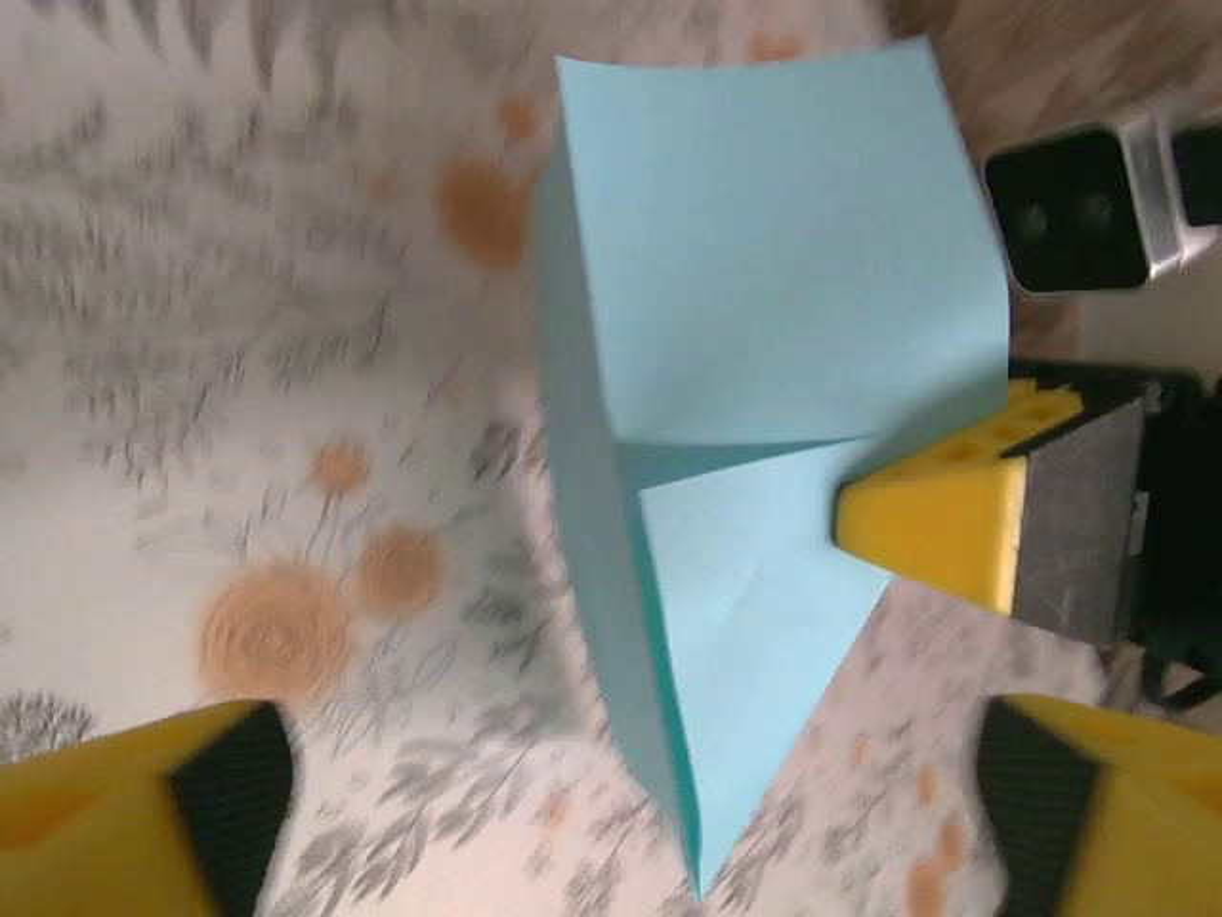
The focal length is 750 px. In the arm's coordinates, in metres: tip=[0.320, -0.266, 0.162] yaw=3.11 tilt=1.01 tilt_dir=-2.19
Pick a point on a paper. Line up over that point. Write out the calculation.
Paper: pixel (774, 310)
Spot straight below the gripper: (264, 725)
Error right in the image ≈ 0.057 m
Error up in the image ≈ 0.088 m
Image right, in the arm's axes = (cos(yaw), sin(yaw)) = (cos(3.11), sin(3.11)) = (-1.000, 0.032)
Image up, in the arm's axes = (-sin(yaw), cos(yaw)) = (-0.032, -1.000)
Move = error right × image right + error up × image up = 0.057 × (-1.000, 0.032) + 0.088 × (-0.032, -1.000) = (-0.060, -0.086) m
Target = tip + move = (0.320, -0.266) + (-0.060, -0.086) = (0.260, -0.352) m
Distance to move = √((-0.060)² + (-0.086)²) = 0.105 m
Lined up to begin with (within 0.02 m)? 0.105 ≥ 0.02, so no
